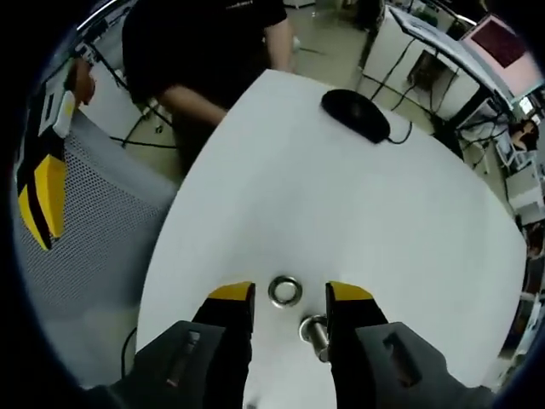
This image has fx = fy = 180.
With pixel 297,285 set to zero depth, pixel 381,156 sits at 1.8 inches.
Taking depth into account, pixel 422,196 and pixel 381,156 are 3.5 inches apart.
Between pixel 388,215 and pixel 297,285, the distance is 5.6 inches.
The real-world distance between pixel 395,177 and pixel 295,217 is approximately 6.1 inches.
Looking through the camera, pixel 422,196 is about 8.3 inches away.
The depth at pixel 395,177 is 8.6 inches.
